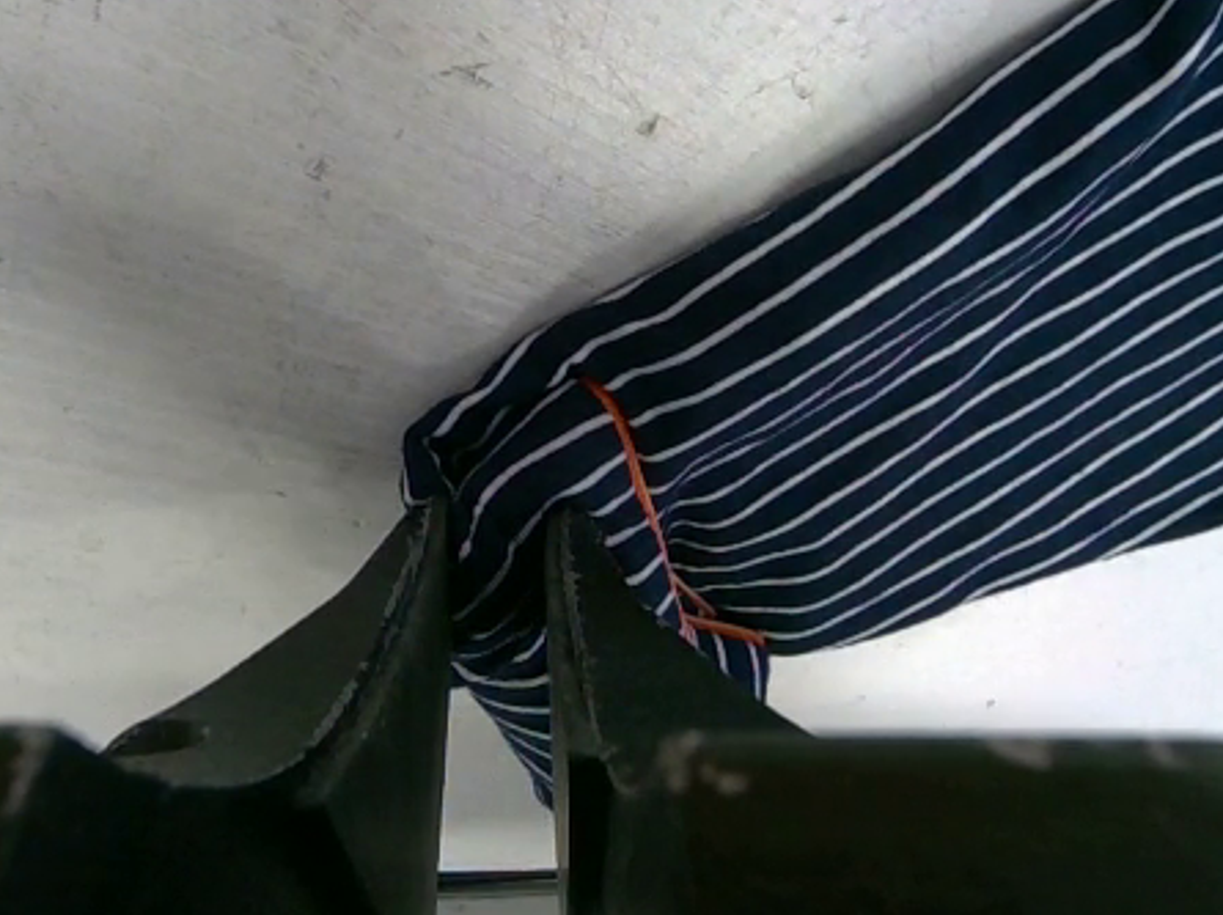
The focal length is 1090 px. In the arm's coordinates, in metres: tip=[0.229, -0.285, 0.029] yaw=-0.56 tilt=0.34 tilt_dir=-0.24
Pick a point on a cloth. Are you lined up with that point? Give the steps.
Cloth: pixel (960, 350)
Going straight down, the gripper lands at: (503, 507)
Error right in the picture ≈ 0.072 m
Error up in the picture ≈ 0.007 m
Picture right, in the arm's axes = (cos(yaw), sin(yaw)) = (cos(-0.56), sin(-0.56)) = (0.847, -0.531)
Picture up, in the arm's axes = (-sin(yaw), cos(yaw)) = (0.531, 0.847)
Move = error right · picture right + error up · picture up = 0.072 · (0.847, -0.531) + 0.007 · (0.531, 0.847) = (0.065, -0.032) m
Goal = tip + move = (0.229, -0.285) + (0.065, -0.032) = (0.294, -0.317) m
Distance to move = √(0.065² + (-0.032)²) = 0.072 m
Lined up (within 0.02 m)? 0.072 ≥ 0.02, so no
